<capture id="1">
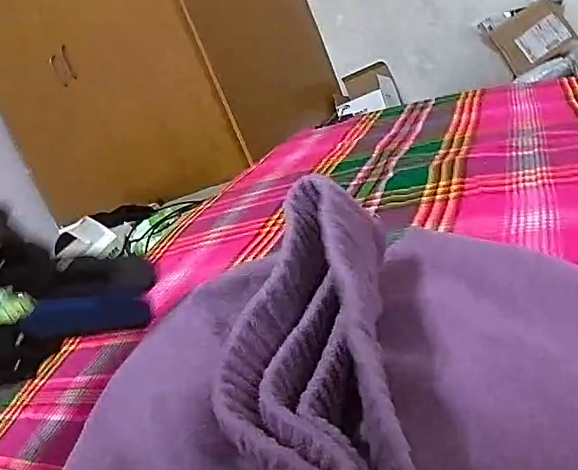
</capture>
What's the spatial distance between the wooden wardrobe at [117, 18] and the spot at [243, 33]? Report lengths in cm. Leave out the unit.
30.6
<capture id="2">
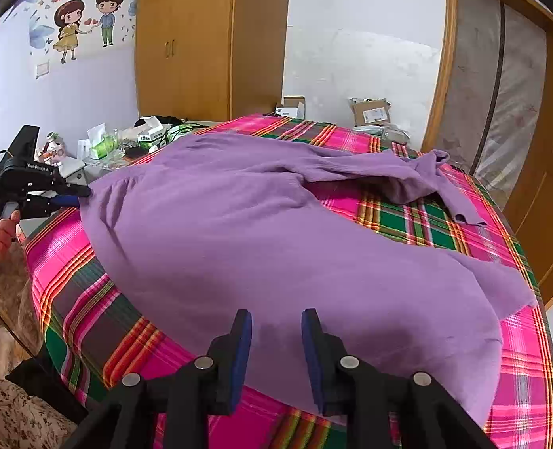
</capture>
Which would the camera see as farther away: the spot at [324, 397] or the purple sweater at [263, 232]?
purple sweater at [263, 232]
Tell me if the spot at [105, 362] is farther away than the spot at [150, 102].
No
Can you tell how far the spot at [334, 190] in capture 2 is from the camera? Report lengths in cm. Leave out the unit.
33.9
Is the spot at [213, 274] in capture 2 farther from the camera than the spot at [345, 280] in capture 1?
Yes
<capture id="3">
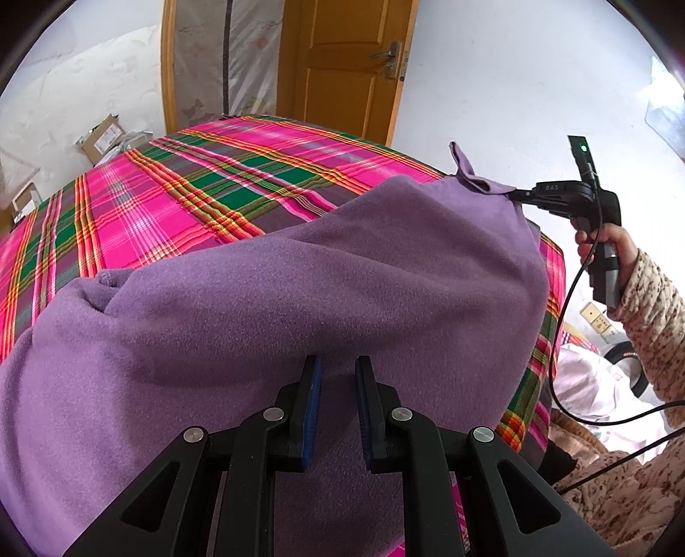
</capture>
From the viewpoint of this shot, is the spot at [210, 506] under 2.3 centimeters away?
No
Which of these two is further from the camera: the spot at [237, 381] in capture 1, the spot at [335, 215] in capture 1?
spot at [335, 215] in capture 1
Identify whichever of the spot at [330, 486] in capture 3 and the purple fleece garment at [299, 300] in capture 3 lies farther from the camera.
purple fleece garment at [299, 300] in capture 3
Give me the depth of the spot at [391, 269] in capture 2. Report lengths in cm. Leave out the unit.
19.5
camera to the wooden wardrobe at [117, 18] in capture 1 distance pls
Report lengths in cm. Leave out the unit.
115.5
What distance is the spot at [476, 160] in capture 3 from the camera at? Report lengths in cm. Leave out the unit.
105.1
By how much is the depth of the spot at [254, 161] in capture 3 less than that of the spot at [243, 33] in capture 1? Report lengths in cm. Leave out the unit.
93.4
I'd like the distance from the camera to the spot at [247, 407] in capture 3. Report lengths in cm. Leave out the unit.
9.9
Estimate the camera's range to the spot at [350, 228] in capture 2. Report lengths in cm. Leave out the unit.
25.7
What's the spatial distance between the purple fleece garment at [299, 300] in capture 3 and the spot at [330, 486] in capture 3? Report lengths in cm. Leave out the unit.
8.1
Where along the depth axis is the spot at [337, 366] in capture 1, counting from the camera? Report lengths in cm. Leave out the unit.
15.0
